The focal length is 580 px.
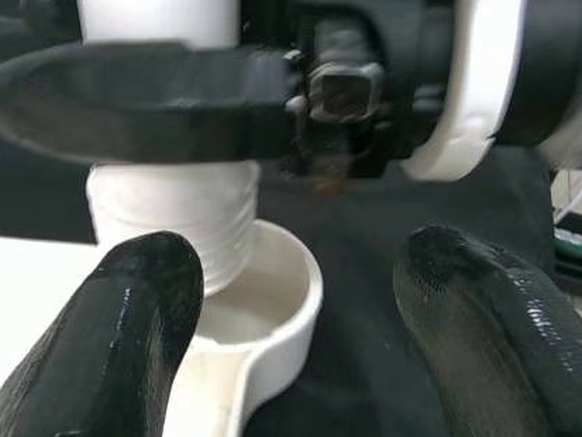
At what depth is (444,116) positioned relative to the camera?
0.390ft

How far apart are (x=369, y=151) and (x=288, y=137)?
1.8 cm

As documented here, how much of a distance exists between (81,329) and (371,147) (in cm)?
7.5

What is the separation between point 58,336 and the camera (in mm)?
66

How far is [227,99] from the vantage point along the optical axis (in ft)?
0.358

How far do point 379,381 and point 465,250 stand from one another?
0.132m

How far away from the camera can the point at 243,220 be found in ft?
0.526

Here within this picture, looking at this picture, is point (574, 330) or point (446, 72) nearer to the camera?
point (574, 330)

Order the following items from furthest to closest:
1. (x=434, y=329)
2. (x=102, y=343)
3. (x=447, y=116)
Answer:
(x=447, y=116) → (x=434, y=329) → (x=102, y=343)

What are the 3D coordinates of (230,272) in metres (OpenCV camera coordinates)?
(-0.019, 0.016, 0.174)

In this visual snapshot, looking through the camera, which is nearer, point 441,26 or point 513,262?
point 513,262

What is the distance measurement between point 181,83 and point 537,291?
0.072 meters

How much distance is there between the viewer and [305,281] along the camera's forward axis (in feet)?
0.649

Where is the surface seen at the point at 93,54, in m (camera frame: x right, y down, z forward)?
(-0.038, -0.032, 0.108)

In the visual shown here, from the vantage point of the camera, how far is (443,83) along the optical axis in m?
0.116

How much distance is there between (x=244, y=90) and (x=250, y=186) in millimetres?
45

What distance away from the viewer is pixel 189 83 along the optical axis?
0.357ft

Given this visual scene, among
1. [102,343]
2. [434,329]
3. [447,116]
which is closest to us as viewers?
[102,343]

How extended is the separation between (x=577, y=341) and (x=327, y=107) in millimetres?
60

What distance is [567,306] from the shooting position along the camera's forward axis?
71mm

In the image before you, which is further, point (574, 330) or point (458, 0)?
point (458, 0)

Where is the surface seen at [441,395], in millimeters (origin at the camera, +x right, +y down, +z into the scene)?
(22, 27, 88)

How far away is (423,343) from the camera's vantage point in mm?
94
